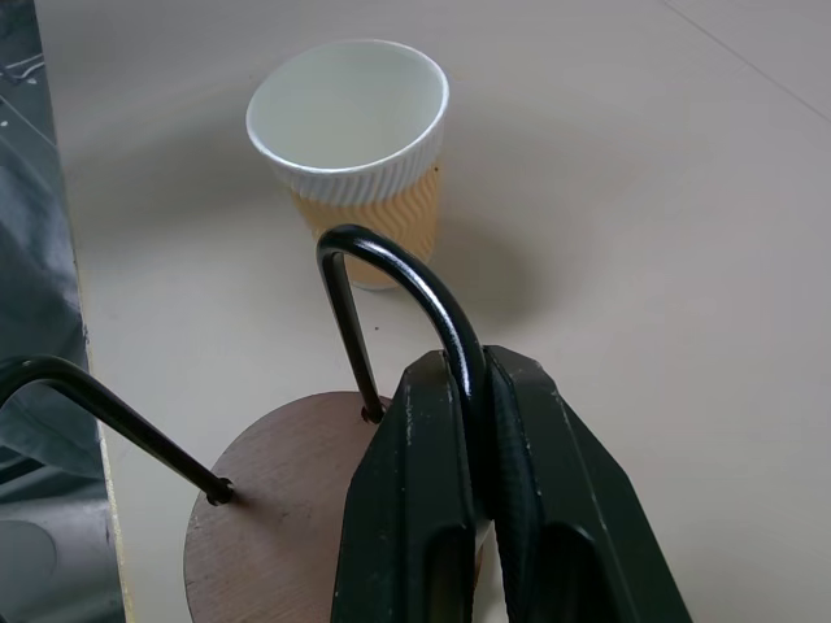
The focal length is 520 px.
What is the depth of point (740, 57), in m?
0.299
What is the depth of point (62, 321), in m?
0.677
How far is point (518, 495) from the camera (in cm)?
6.4
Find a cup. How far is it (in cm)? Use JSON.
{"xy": [344, 122], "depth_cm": 22.1}
